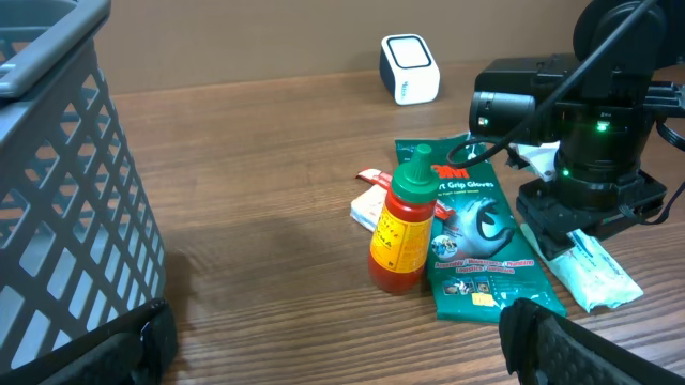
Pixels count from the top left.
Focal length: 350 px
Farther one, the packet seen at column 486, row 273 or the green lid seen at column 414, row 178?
The packet is more distant.

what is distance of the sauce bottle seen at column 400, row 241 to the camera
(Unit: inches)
Maybe 12.7 in.

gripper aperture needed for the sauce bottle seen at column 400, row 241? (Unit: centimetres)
About 4.7 cm, judging by the image.

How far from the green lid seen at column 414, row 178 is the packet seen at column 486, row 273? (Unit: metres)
That's roughly 0.173 m.

